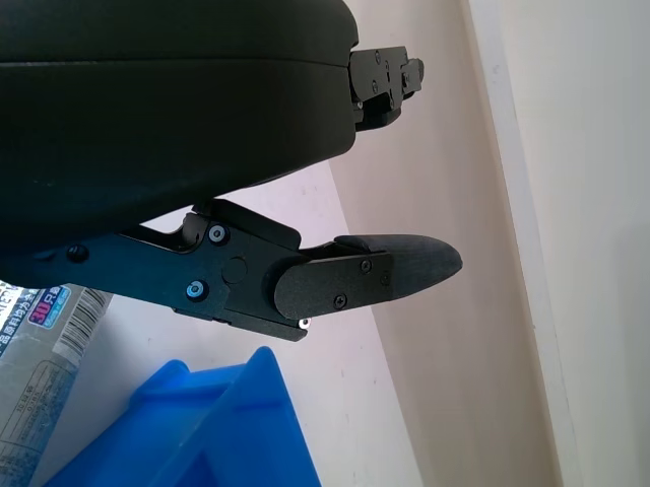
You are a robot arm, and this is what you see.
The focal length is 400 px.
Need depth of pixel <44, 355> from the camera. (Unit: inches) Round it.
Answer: around 4 in
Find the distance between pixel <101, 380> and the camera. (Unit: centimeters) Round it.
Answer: around 20 cm
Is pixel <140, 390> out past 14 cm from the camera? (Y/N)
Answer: Y
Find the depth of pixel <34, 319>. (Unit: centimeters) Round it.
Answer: around 10 cm
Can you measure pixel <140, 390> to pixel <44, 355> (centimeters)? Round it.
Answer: around 12 cm
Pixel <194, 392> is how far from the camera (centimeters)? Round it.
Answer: around 19 cm
